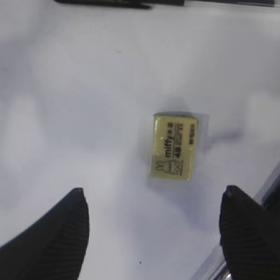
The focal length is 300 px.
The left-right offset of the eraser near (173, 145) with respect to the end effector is 1.1 centimeters to the right.
